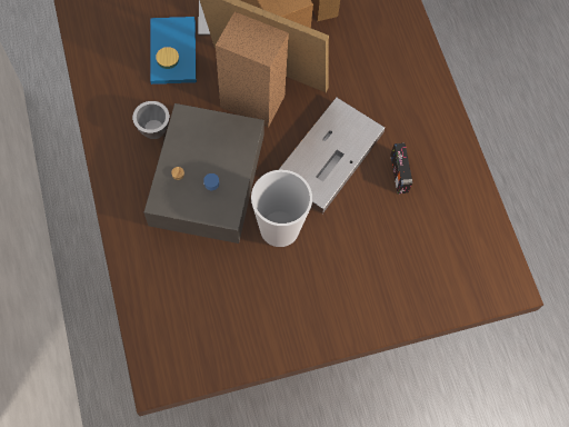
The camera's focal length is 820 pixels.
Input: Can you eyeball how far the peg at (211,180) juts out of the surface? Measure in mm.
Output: 10mm.
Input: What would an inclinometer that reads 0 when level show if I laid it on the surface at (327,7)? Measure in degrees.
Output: 90°.
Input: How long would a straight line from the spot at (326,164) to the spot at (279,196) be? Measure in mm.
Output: 91mm.
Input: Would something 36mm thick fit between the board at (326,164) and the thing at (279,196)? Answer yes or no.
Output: No.
